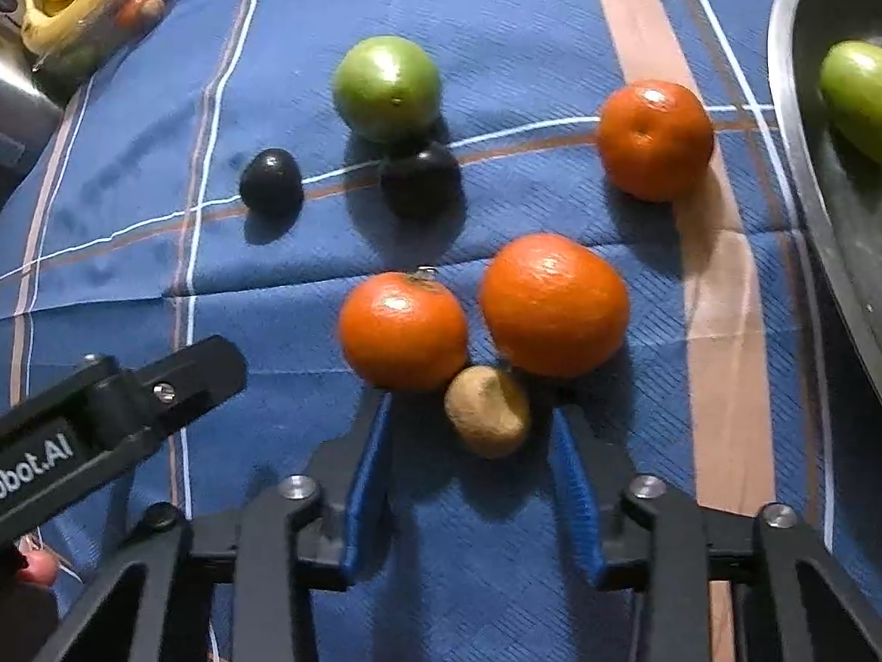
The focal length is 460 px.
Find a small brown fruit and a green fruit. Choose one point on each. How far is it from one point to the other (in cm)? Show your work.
Small brown fruit: at (486, 401), depth ≈ 11.7 cm
Green fruit: at (385, 84), depth ≈ 12.8 cm
Difference across the image ≈ 9.5 cm
Depth difference = 12.8 - 11.7 = 1.1 cm
Distance = sqrt(difference across the image^2 + depth difference^2) = sqrt(9.5^2 + 1.1^2) = 9.6 cm
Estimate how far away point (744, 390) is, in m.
0.116
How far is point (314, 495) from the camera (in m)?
0.073
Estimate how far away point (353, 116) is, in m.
0.139
